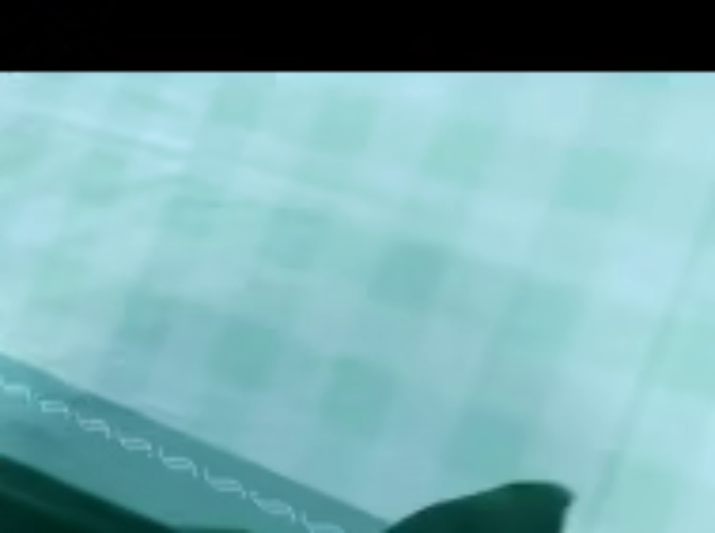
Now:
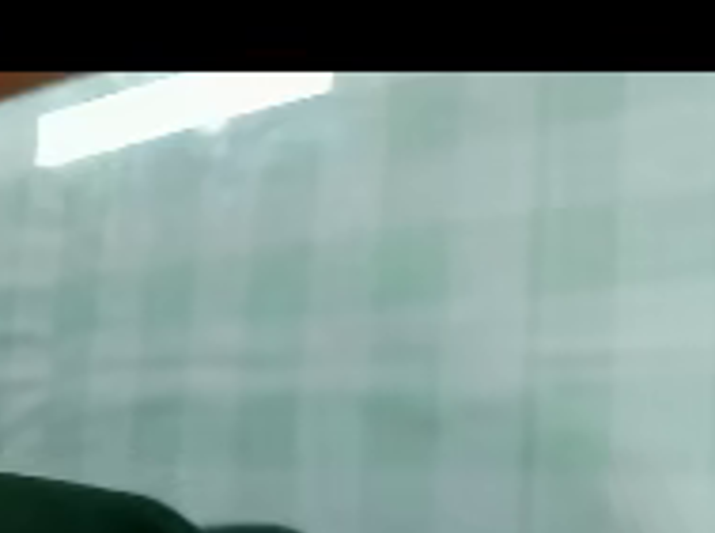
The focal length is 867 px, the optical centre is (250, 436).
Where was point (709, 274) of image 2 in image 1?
out of view
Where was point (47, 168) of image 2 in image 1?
out of view
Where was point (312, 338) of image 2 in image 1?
[470, 202]
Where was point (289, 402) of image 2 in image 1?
[431, 252]
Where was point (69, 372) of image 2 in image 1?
[216, 154]
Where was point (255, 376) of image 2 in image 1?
[405, 218]
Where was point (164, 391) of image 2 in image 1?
[310, 203]
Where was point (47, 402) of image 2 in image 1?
[184, 175]
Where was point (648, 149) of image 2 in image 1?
out of view
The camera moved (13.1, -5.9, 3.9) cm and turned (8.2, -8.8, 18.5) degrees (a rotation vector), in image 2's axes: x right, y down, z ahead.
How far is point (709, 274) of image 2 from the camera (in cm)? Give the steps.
Match in image 1: out of view, so can't triangulate
Depth by eye ≈ 35.8 cm
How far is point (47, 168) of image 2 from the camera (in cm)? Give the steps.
Match in image 1: out of view, so can't triangulate
Depth by eye ≈ 57.4 cm
